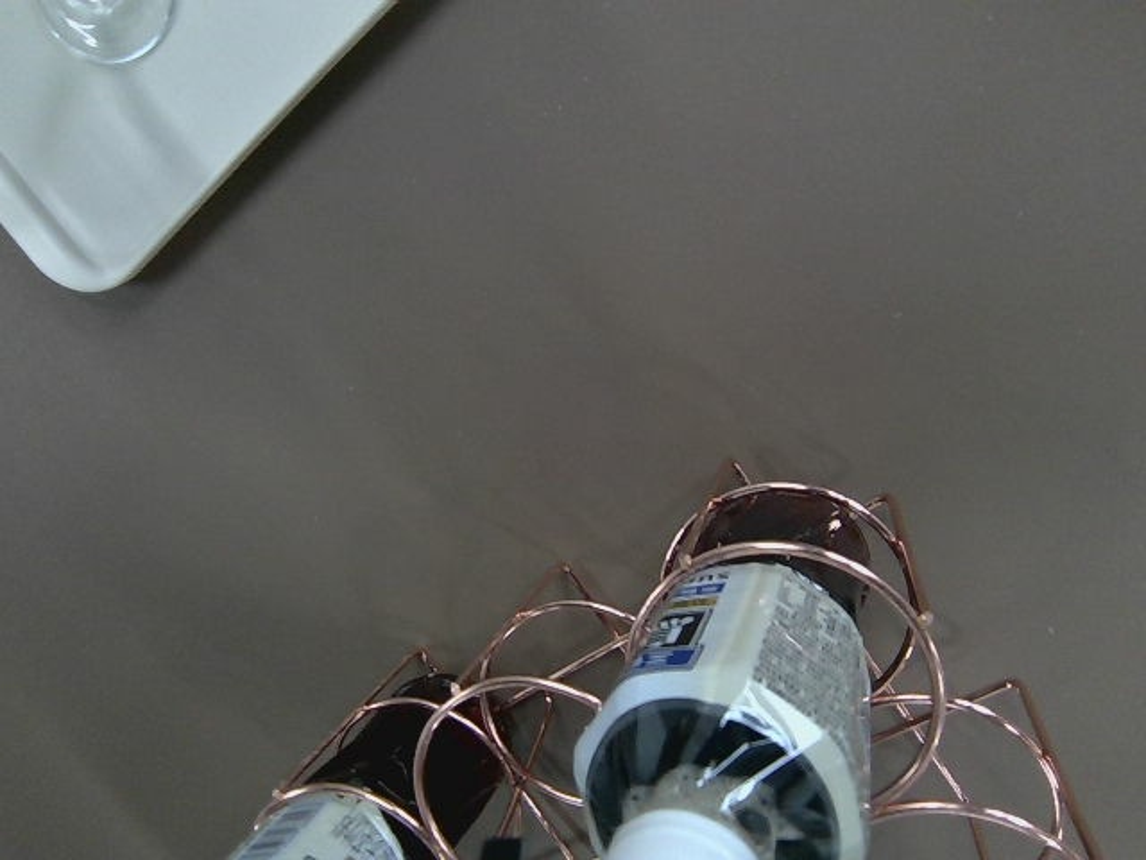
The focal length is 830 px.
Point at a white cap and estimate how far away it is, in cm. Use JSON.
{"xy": [663, 834], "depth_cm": 14.7}
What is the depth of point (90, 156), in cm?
36.2
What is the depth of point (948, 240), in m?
0.304
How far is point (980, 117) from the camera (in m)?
0.292
